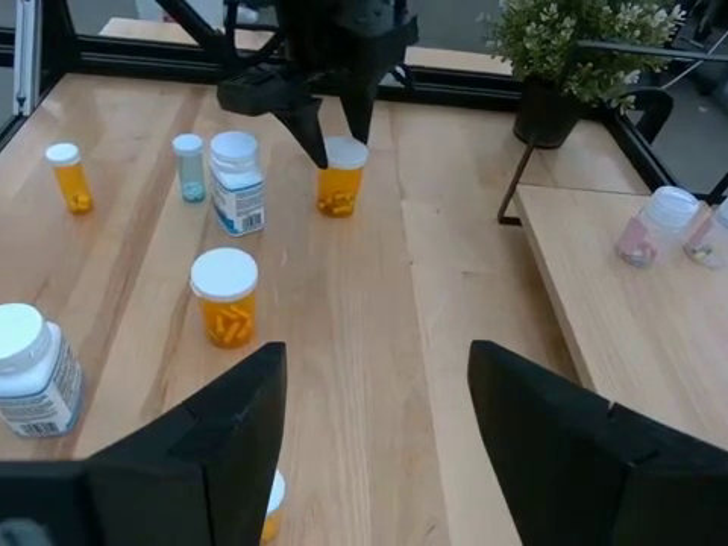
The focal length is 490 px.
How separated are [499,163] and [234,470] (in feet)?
1.89

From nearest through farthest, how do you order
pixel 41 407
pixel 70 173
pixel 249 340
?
pixel 41 407, pixel 249 340, pixel 70 173

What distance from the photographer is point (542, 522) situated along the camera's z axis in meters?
0.08

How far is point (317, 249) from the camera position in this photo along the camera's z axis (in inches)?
17.65

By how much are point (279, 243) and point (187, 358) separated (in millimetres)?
141

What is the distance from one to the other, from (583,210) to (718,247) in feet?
0.35

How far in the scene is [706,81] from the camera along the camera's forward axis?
2.87m

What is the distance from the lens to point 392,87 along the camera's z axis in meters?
0.65

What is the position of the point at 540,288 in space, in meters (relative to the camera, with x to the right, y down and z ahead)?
(0.158, 0.014, 0.454)

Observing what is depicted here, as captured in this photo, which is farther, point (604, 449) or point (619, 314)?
point (619, 314)

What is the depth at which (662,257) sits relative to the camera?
0.44m

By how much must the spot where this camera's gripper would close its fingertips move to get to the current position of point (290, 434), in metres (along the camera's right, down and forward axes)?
(-0.052, 0.089, 0.215)

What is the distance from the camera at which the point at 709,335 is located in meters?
0.38

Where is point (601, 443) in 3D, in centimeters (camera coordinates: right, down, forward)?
(3.0, 2.2, 6.4)

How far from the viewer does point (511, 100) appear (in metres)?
0.67

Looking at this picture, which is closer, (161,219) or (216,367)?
(216,367)

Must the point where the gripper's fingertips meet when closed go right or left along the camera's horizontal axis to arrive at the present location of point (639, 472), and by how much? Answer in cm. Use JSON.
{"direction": "right", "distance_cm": 2.9}

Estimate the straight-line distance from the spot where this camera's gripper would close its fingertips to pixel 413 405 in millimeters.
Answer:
258

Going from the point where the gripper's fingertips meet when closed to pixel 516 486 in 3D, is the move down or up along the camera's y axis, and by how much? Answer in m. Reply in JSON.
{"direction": "down", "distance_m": 0.018}

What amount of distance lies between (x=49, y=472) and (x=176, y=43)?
2.393 ft

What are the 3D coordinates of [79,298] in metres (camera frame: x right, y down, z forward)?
(-0.226, 0.020, 0.372)

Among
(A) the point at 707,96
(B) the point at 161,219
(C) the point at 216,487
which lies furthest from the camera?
(A) the point at 707,96

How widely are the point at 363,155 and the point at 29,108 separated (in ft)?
1.32

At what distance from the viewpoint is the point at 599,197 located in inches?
19.18

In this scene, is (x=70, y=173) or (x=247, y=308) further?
(x=70, y=173)

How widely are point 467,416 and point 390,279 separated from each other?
136 mm

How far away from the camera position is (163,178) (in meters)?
0.49
